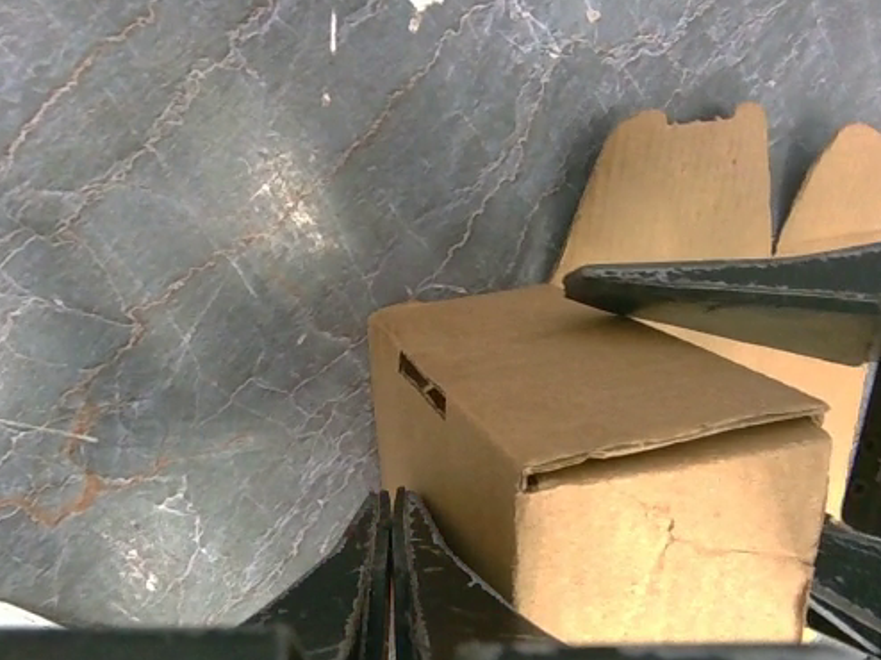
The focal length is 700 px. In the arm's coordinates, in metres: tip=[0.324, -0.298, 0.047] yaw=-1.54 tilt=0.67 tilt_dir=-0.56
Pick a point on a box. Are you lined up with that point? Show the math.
Box: pixel (628, 480)
Going straight down, the gripper lands at: (332, 449)
Gap right in the picture: about 0.012 m
Gap up in the picture: about 0.027 m, after correcting for the viewing angle (in raw pixels, the point is below the landing spot)
Picture right, in the arm's axes = (cos(yaw), sin(yaw)) = (cos(-1.54), sin(-1.54)) = (0.031, -1.000)
Picture up, in the arm's axes = (-sin(yaw), cos(yaw)) = (1.000, 0.031)
Move = gap right * picture right + gap up * picture up = 0.012 * (0.031, -1.000) + 0.027 * (1.000, 0.031) = (0.027, -0.011) m
New position = tip + move = (0.324, -0.298) + (0.027, -0.011) = (0.351, -0.309) m
Distance to move = sqrt(0.027^2 + (-0.011)^2) = 0.029 m
Lined up (within 0.02 m)? 0.029 >= 0.02, so no
